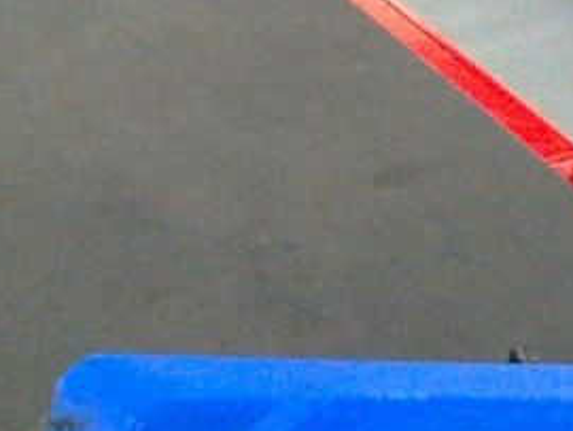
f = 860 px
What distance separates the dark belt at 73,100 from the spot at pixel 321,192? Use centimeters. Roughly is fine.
About 18 centimeters
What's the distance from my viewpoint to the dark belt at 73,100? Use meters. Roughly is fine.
About 0.56 meters
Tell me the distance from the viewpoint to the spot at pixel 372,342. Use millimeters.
About 441 millimeters
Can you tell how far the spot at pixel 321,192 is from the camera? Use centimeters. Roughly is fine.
About 52 centimeters
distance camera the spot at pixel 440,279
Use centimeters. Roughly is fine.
About 48 centimeters
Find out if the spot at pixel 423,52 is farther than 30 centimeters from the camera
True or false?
True
